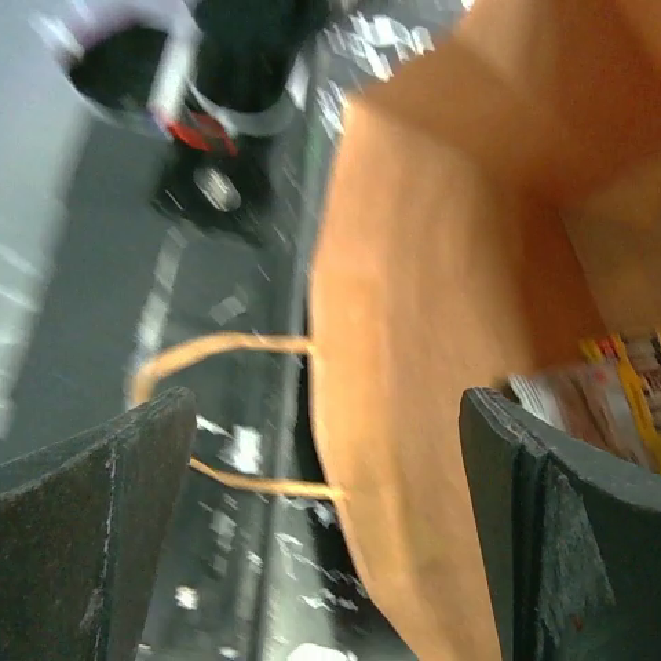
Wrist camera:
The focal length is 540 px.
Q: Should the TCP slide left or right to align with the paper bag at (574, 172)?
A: Right, as far as I can tell.
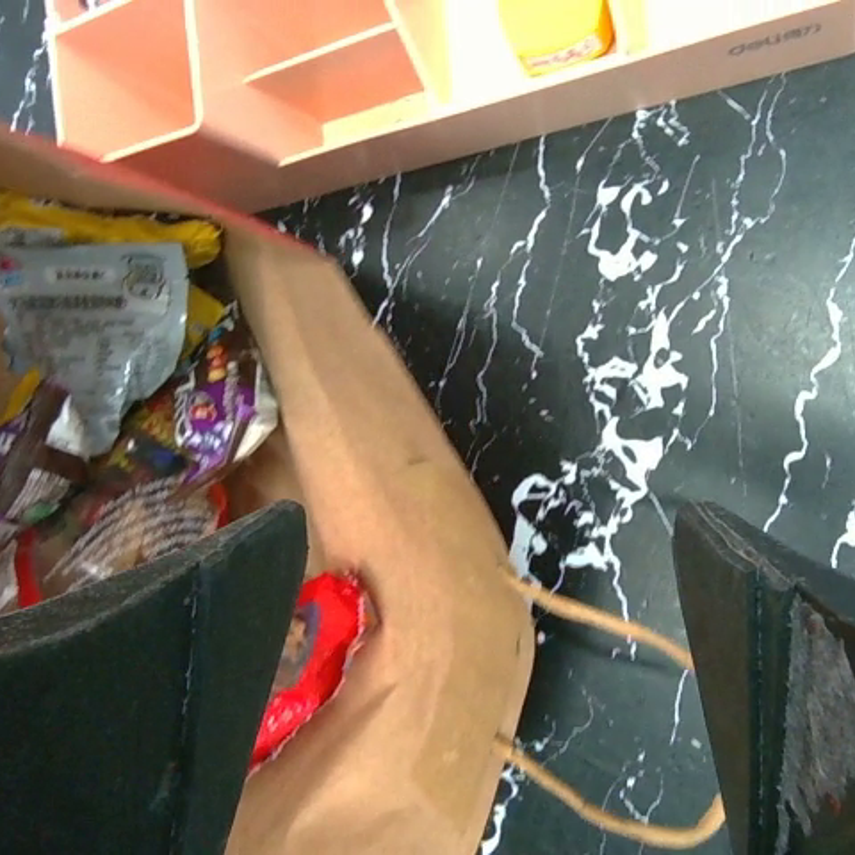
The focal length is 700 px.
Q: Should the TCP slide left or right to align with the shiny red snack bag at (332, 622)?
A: Left, as far as I can tell.
